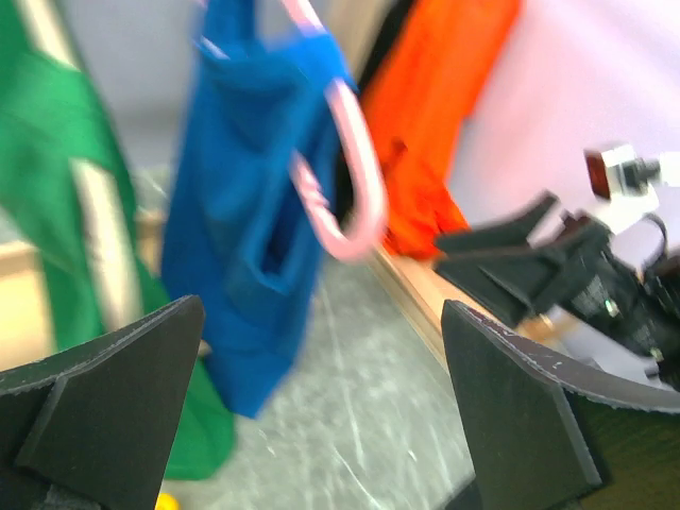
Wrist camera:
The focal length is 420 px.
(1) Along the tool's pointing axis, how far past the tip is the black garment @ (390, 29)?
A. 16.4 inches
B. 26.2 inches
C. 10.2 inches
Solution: A
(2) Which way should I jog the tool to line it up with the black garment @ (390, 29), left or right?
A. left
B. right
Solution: B
